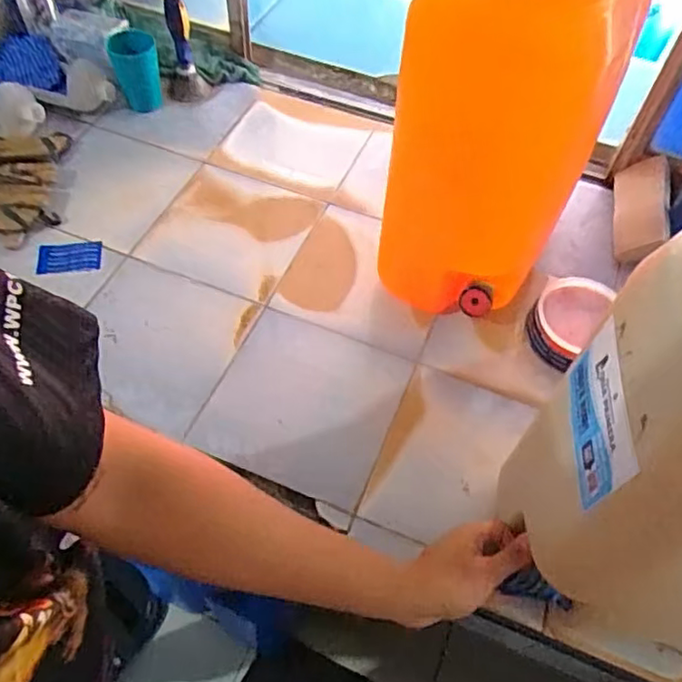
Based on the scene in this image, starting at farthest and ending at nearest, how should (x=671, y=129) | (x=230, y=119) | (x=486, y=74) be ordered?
(x=230, y=119) → (x=671, y=129) → (x=486, y=74)

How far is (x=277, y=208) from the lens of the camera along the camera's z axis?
910 mm

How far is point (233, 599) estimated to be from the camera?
1560mm

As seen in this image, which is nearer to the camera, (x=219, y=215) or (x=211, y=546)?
(x=211, y=546)

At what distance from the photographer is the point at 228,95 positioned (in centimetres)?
107.3

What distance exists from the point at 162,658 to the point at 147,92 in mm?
1274

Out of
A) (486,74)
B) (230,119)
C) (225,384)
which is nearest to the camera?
(486,74)

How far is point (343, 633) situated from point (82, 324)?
137.4 centimetres

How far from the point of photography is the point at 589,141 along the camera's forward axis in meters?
0.605

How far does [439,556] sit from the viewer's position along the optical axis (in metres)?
0.517

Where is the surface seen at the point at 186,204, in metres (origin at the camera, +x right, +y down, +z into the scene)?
(-0.230, -0.203, 0.908)

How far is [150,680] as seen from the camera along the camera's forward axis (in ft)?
4.737

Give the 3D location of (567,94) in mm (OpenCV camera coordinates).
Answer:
(200, -218, 540)

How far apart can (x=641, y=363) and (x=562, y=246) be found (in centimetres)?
59.5

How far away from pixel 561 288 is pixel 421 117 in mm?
300

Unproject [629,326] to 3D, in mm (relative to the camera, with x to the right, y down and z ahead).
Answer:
(171, -8, 362)

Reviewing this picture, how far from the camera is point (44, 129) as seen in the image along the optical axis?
0.958 metres

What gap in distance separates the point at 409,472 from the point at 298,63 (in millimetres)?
808

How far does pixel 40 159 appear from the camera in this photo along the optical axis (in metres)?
0.922

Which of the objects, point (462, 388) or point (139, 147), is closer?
point (462, 388)

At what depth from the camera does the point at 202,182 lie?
0.942 m

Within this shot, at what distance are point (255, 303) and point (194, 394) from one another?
6.11 inches

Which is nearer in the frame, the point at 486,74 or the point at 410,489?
the point at 486,74
